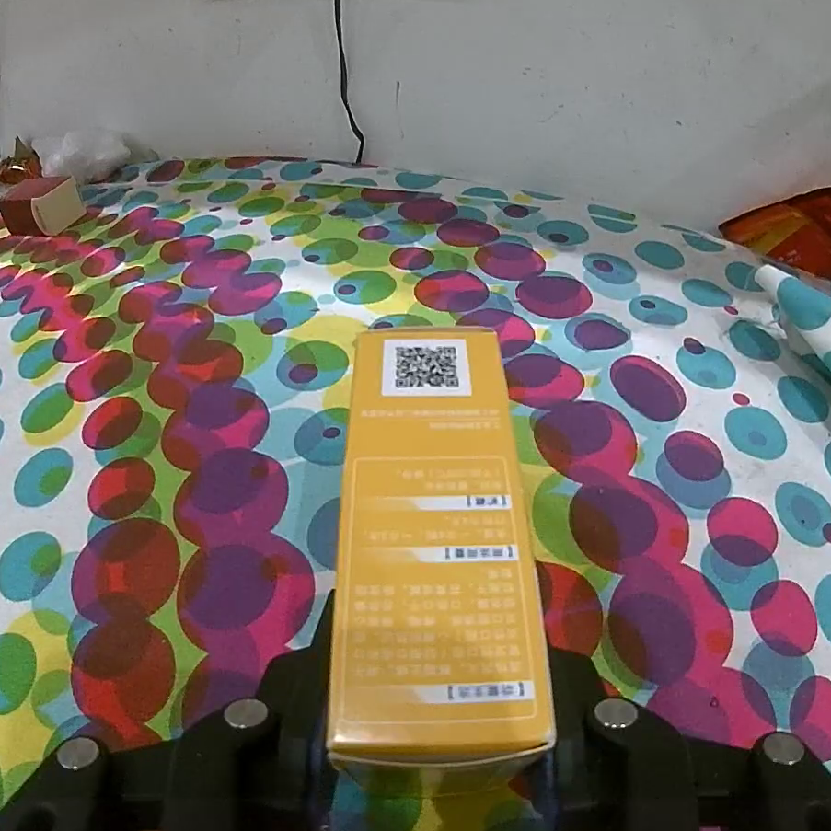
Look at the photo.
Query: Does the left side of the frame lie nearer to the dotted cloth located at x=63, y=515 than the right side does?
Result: yes
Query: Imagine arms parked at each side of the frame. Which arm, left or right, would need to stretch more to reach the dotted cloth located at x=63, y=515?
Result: right
